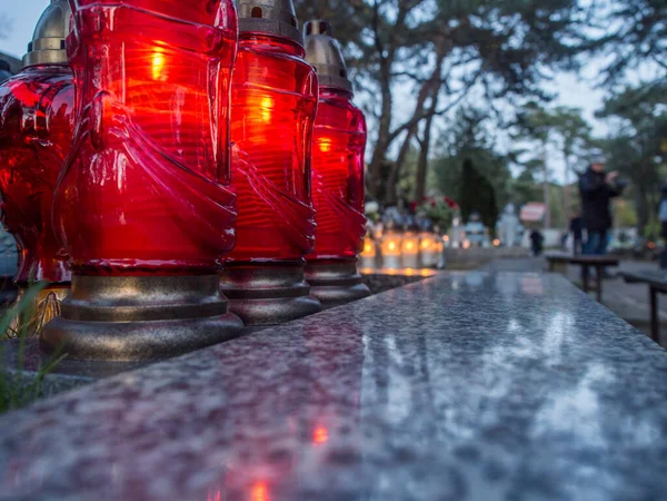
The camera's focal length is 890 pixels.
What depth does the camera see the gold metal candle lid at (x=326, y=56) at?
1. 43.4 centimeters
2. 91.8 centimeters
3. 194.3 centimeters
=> 2.
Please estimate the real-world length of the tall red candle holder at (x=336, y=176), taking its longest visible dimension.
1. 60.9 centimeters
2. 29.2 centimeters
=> 2.
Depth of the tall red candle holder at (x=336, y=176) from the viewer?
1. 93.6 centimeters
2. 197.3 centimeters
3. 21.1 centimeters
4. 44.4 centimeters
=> 1.
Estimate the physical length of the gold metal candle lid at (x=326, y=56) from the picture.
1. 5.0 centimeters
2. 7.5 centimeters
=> 2.
